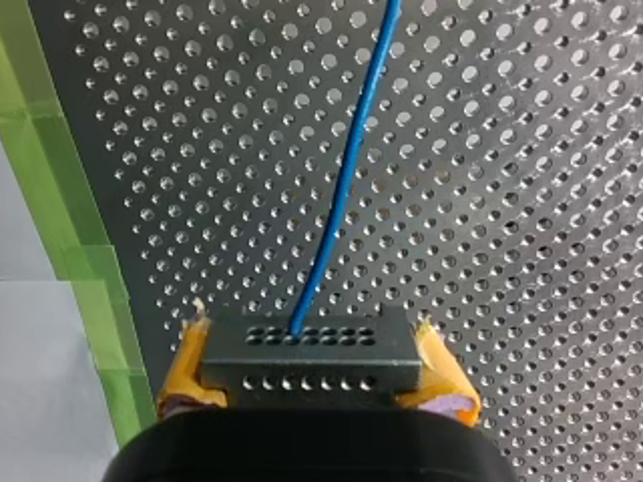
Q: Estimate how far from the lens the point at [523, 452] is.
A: ~47.4 cm
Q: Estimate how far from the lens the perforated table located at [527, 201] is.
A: ~38.9 cm
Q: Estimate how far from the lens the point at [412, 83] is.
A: ~36.4 cm
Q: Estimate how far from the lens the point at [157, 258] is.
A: ~42.9 cm
